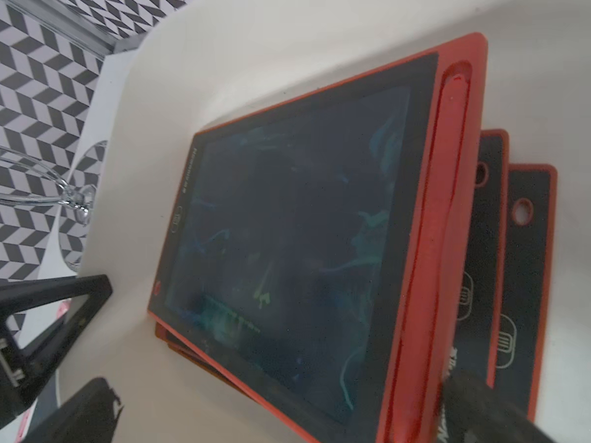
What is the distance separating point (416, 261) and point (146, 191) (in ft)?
0.648

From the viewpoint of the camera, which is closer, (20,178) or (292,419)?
(292,419)

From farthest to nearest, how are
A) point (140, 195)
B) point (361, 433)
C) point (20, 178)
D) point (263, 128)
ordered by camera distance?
1. point (20, 178)
2. point (140, 195)
3. point (263, 128)
4. point (361, 433)

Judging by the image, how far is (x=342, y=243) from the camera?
141 mm

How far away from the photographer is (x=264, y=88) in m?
0.238

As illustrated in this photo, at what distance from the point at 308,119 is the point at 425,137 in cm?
6.3

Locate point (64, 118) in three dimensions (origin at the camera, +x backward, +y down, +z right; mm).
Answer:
(-495, -162, -387)

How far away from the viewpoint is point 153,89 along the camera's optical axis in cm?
22.3

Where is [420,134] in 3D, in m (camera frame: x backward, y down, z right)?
(-0.128, -0.030, 0.044)

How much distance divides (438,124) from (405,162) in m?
0.016

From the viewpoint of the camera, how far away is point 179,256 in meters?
0.229

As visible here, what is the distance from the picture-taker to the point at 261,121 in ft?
0.635

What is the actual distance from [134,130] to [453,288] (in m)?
0.213

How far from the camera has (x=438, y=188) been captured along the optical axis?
118mm

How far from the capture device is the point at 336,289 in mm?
138

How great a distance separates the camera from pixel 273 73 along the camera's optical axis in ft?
0.755

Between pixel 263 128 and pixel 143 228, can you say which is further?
pixel 143 228
